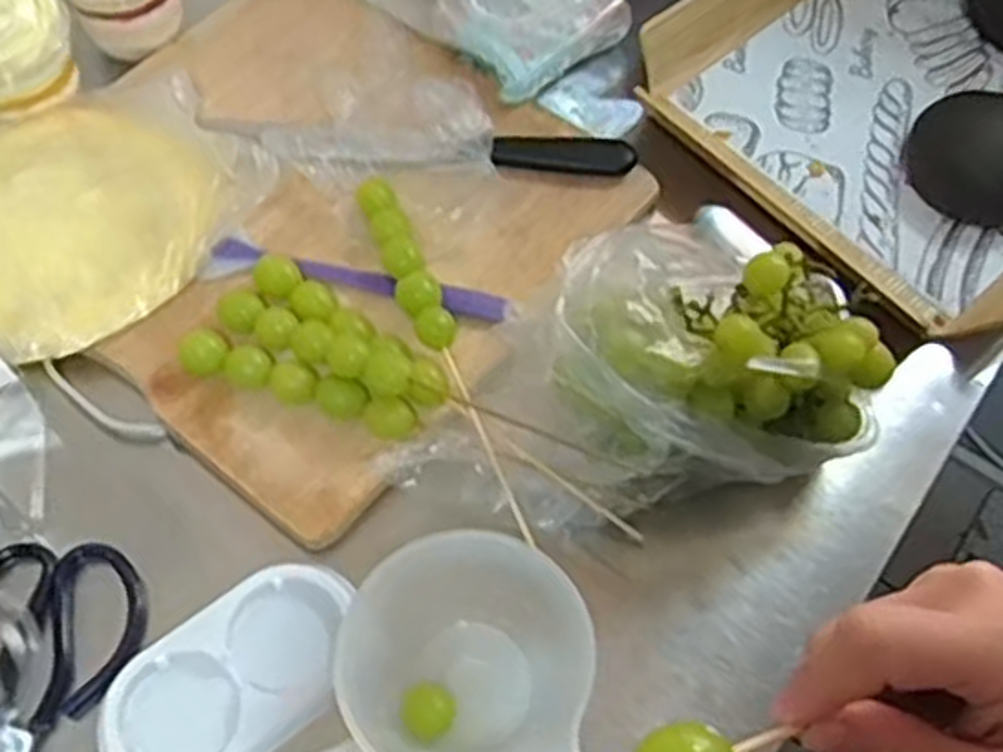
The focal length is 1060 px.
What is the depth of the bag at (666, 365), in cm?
59.6
